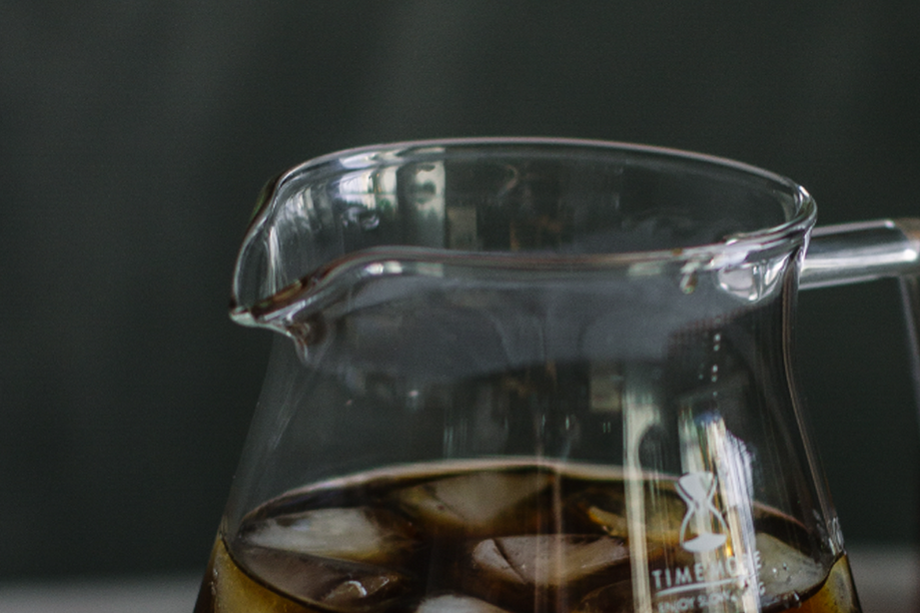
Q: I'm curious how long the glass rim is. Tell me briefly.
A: The span of the glass rim along its longest direction is 3.0 inches.
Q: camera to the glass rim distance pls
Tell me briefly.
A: The distance between the lens and the glass rim is 15.4 inches.
